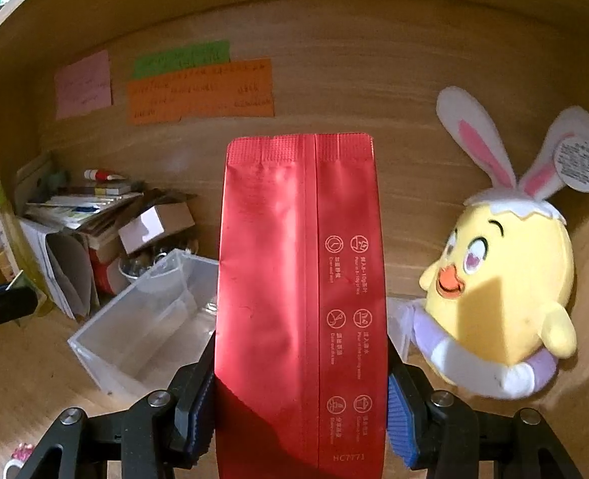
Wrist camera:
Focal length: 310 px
What depth does the camera see pixel column 314, row 27 at, in centimeters? Round it. 26cm
I want to know how far pixel column 282, row 2 is from the camera. Use centimeters. Round it. 26cm
Tell me the distance from the viewpoint to pixel column 73, row 155. Use centimeters. Round it. 41cm
What's the camera depth reading for pixel column 304, row 85, in centimeters? Round it. 30cm
From the camera, how far is pixel column 284, row 465, in centimeters? Round it. 8cm
